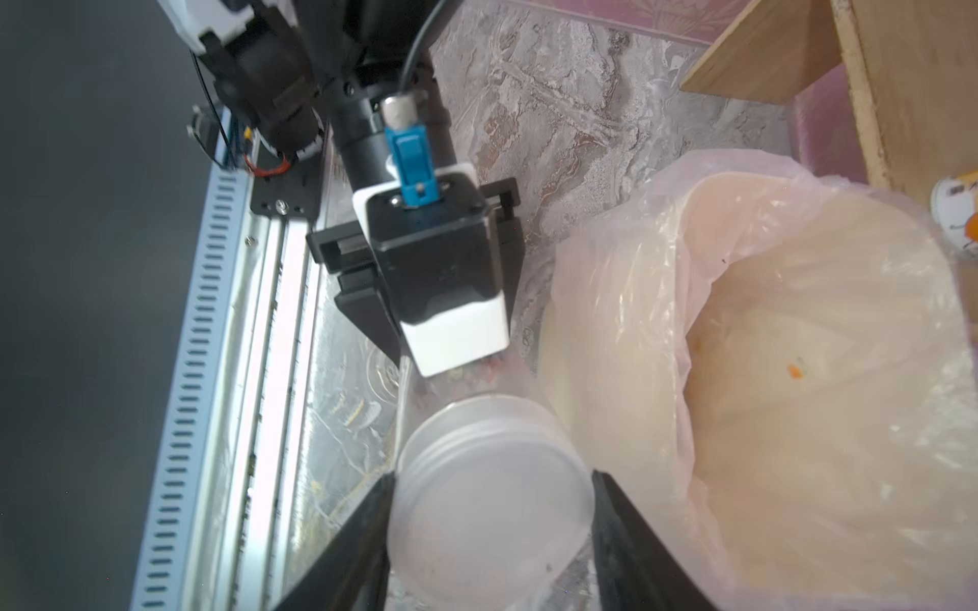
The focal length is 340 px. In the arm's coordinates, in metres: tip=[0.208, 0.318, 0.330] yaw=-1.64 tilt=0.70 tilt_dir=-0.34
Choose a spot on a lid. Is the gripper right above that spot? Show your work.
Lid: pixel (487, 465)
Going straight down, the gripper lands at: (491, 495)
Error right in the image ≈ -0.005 m
Error up in the image ≈ 0.012 m
Image right, in the arm's axes = (cos(yaw), sin(yaw)) = (cos(-1.64), sin(-1.64)) = (-0.069, -0.998)
Image up, in the arm's axes = (-sin(yaw), cos(yaw)) = (0.998, -0.069)
Move = error right × image right + error up × image up = -0.005 × (-0.069, -0.998) + 0.012 × (0.998, -0.069) = (0.012, 0.004) m
Target = tip + move = (0.208, 0.318) + (0.012, 0.004) = (0.220, 0.322) m
Distance to move = √(0.012² + 0.004²) = 0.013 m
Lined up (within 0.02 m)? 0.013 < 0.02, so yes
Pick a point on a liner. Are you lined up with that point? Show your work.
Liner: pixel (624, 296)
Going straight down, the gripper lands at: (491, 495)
Error right in the image ≈ 0.092 m
Error up in the image ≈ 0.074 m
Image right, in the arm's axes = (cos(yaw), sin(yaw)) = (cos(-1.64), sin(-1.64)) = (-0.069, -0.998)
Image up, in the arm's axes = (-sin(yaw), cos(yaw)) = (0.998, -0.069)
Move = error right × image right + error up × image up = 0.092 × (-0.069, -0.998) + 0.074 × (0.998, -0.069) = (0.068, -0.097) m
Target = tip + move = (0.208, 0.318) + (0.068, -0.097) = (0.276, 0.221) m
Distance to move = √(0.068² + (-0.097)²) = 0.118 m
Lined up (within 0.02 m)? 0.118 ≥ 0.02, so no
